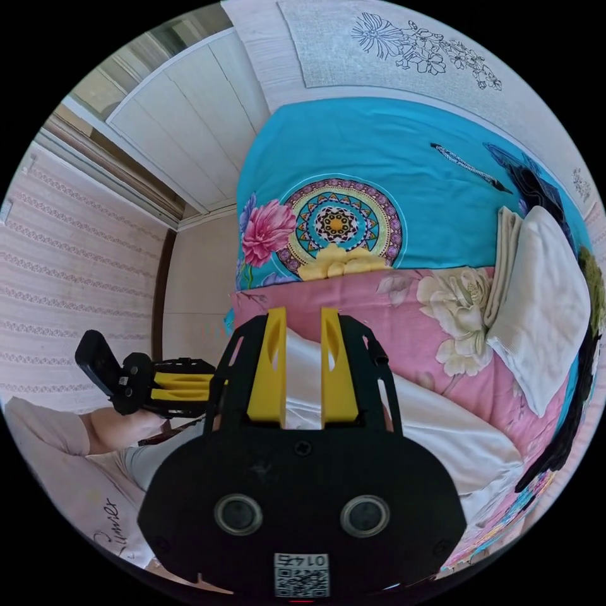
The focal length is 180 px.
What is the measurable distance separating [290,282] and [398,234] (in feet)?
0.499

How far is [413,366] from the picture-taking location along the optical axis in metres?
0.158

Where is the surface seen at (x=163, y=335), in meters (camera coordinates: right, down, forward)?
(-0.987, 0.182, 1.001)

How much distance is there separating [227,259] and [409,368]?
1.030m

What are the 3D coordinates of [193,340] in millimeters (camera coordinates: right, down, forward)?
(-672, 188, 943)

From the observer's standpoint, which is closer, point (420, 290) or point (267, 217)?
point (420, 290)

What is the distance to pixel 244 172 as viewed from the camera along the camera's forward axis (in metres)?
0.284

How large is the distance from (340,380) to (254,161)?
1.289 feet

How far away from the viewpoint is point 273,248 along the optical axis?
0.226 m

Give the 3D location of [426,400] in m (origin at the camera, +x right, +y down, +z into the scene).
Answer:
(0.131, 0.097, 0.148)

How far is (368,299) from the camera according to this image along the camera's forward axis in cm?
18.2

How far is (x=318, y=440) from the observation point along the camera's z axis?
46mm

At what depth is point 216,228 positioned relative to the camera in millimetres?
989

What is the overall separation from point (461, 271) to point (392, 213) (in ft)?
0.391

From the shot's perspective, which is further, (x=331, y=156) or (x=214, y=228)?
(x=214, y=228)

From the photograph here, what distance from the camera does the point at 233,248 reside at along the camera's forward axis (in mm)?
951

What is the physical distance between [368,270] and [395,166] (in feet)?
0.644

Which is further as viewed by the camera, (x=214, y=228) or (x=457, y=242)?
(x=214, y=228)

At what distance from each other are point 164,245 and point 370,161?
4.418ft

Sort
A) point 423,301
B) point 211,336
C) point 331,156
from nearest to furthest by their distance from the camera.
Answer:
point 423,301, point 331,156, point 211,336

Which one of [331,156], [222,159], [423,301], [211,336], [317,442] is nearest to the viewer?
[317,442]

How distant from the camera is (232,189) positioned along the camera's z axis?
81.0 cm

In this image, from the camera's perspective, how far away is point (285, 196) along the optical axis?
237 mm
